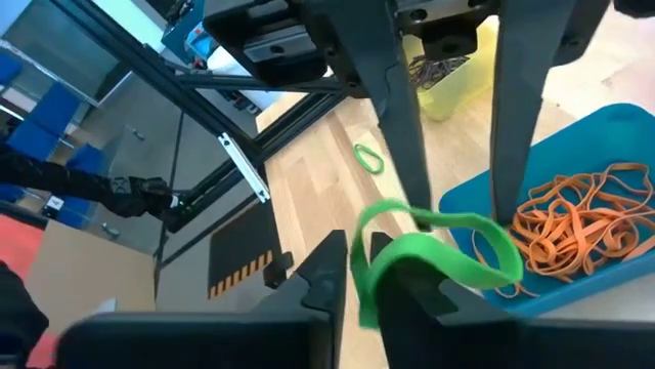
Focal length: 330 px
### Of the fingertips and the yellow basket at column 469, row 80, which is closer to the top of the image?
the yellow basket at column 469, row 80

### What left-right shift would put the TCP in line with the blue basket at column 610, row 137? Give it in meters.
right: 0.251m

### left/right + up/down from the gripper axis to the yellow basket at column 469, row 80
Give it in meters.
right: 0.176m; up: 0.033m

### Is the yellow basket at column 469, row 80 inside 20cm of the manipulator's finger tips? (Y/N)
N

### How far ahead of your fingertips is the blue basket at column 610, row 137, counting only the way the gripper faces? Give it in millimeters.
208mm

